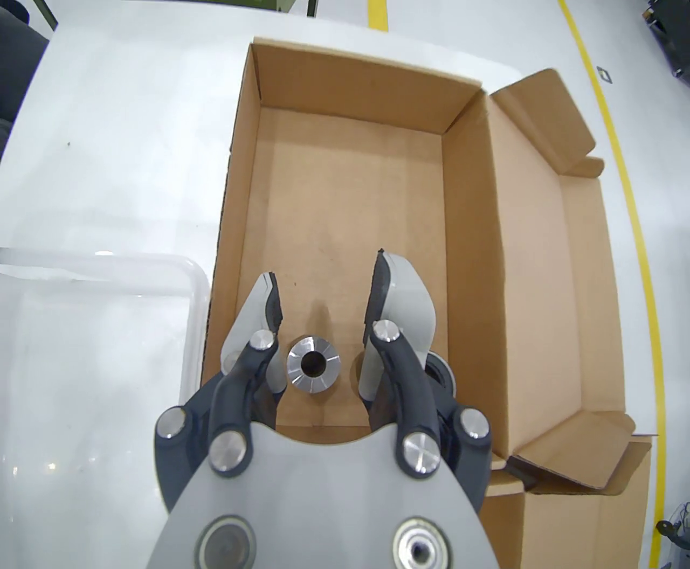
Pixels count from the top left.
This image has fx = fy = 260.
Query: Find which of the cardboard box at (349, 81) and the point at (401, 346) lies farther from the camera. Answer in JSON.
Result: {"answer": "cardboard box at (349, 81)"}
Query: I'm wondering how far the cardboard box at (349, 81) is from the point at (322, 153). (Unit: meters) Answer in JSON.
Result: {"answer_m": 0.068}
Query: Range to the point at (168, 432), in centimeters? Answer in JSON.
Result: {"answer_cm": 6.6}
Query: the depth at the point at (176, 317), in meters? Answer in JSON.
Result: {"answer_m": 0.219}
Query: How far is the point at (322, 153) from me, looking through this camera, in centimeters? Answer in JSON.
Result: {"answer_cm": 26.2}
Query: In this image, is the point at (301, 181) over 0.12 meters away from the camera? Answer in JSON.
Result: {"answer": true}
